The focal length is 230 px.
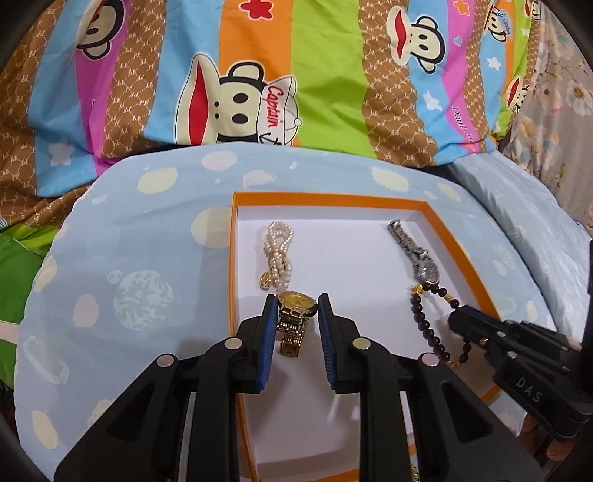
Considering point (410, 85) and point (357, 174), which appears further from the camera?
point (410, 85)

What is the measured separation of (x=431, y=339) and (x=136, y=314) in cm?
22.0

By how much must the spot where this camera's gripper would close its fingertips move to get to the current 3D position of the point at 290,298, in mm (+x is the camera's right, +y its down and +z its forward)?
(-3, 3, 14)

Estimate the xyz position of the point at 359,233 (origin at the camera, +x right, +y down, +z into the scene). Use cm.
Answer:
(6.0, -0.7, 21.3)

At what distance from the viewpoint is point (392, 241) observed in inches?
8.41

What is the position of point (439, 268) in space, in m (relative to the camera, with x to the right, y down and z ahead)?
(0.147, 0.028, 0.199)

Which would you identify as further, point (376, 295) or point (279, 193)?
point (279, 193)

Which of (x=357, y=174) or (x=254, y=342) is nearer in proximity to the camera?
(x=254, y=342)

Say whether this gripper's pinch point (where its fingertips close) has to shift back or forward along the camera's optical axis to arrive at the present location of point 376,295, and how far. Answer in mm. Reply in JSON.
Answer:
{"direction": "forward", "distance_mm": 39}

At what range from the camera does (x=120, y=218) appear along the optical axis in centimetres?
17.7

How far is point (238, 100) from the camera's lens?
301 mm

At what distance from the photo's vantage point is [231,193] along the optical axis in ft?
0.733

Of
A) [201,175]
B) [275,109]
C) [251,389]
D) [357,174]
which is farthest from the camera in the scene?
[275,109]

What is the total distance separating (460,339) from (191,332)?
0.692ft

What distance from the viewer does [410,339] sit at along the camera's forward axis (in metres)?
0.146

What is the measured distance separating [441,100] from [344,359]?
2.072 feet

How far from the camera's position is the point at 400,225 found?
0.231 m

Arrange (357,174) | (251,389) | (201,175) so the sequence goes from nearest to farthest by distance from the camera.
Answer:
(251,389), (201,175), (357,174)

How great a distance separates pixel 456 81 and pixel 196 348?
2.619 ft

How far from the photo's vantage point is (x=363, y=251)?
198 mm

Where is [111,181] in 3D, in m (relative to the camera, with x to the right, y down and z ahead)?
(-0.238, -0.077, 0.214)

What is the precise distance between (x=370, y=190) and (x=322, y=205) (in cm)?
10.1

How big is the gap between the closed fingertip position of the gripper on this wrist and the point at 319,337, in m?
0.034

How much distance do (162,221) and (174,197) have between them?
0.036 metres

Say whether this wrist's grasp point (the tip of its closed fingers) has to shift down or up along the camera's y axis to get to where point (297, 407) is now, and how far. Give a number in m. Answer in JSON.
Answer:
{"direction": "down", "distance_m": 0.062}

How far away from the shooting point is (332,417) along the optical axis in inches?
4.13

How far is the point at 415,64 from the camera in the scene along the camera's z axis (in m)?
0.368
